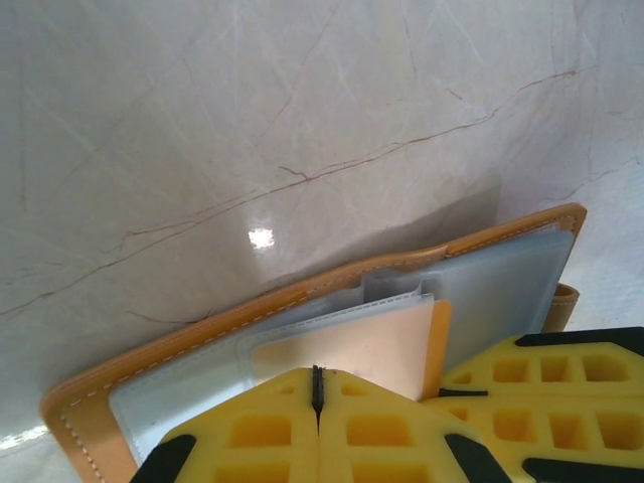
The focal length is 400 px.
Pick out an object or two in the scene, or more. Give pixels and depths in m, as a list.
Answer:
- orange credit card (352, 340): 0.098 m

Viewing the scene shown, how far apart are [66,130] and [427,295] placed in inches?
3.27

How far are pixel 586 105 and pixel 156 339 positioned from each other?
151 mm

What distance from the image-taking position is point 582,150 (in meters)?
0.146

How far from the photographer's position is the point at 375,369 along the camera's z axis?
0.344ft

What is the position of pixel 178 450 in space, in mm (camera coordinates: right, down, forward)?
(-20, 31, 58)

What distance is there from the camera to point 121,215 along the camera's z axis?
69 mm

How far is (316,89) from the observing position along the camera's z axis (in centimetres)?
7.8

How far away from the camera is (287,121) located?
0.255 feet

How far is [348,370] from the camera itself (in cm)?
10.2

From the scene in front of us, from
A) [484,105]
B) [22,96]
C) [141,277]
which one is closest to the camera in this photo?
[22,96]

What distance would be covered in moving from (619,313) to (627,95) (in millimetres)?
203

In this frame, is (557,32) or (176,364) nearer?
(176,364)

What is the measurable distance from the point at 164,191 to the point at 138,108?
0.015 meters

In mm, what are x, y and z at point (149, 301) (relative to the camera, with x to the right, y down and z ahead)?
(-34, 12, 79)

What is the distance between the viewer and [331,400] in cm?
7.3

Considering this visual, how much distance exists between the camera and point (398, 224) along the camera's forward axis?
0.109 metres

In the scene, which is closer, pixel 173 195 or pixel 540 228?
pixel 173 195
